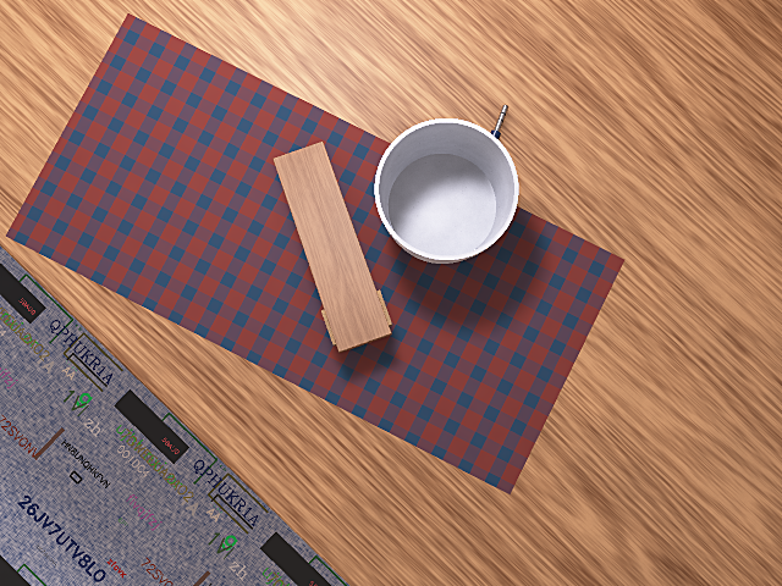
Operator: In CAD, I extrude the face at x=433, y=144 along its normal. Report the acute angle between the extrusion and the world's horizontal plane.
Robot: 6°
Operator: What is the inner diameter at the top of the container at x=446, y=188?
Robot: 13 cm
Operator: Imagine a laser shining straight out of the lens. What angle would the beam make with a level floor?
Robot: 85°
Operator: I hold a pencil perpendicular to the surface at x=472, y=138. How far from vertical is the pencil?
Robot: 86°
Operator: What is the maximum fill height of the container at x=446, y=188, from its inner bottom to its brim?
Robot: 9 cm
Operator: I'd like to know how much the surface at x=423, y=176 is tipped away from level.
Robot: 0°
